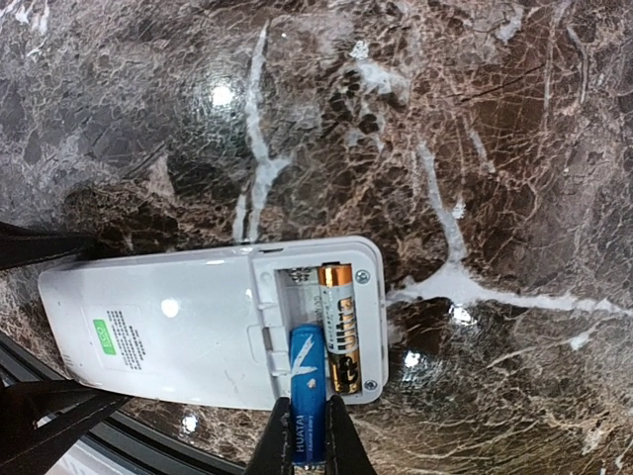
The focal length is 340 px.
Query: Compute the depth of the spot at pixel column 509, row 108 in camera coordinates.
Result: 83 mm.
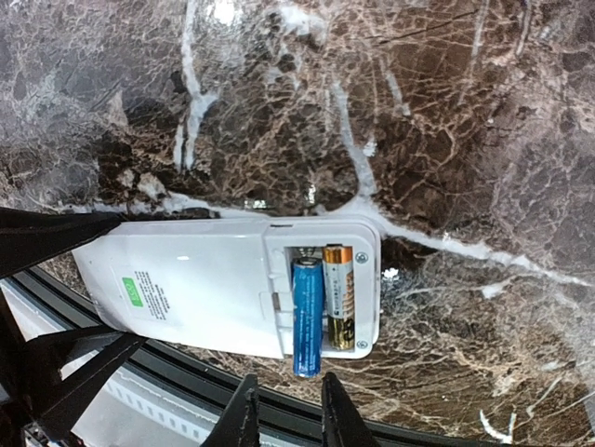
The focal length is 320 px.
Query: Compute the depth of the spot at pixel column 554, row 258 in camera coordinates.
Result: 88 mm.
